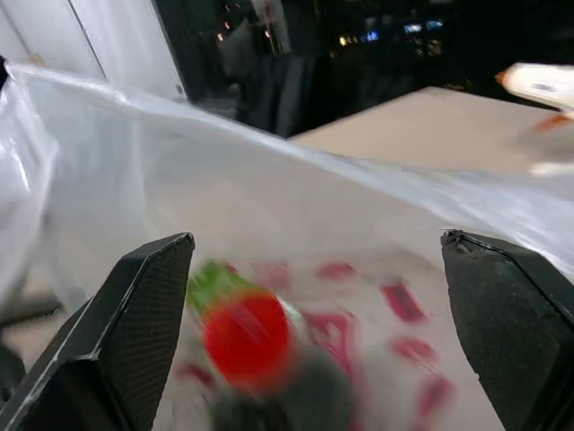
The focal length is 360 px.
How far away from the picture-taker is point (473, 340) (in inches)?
3.18

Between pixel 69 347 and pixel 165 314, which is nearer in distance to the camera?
pixel 69 347

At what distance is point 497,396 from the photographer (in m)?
0.071

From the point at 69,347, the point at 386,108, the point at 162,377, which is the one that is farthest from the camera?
the point at 386,108

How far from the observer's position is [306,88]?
837 millimetres

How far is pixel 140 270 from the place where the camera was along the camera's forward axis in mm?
70

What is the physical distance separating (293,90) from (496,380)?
0.834 meters

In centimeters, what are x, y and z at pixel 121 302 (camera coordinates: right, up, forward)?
(-2.8, -1.6, 6.3)

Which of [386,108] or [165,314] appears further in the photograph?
[386,108]

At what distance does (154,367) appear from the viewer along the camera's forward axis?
73 millimetres

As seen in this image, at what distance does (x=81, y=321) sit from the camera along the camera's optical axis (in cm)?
6.1

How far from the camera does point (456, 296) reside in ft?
0.296

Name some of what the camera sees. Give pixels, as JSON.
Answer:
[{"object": "red cap", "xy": [247, 338]}]

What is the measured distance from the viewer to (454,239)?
94 mm

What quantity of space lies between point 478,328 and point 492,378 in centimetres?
1.1

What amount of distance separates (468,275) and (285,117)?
802mm

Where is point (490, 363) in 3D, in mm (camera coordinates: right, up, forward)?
(44, -32, 74)

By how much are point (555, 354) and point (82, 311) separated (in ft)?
0.271
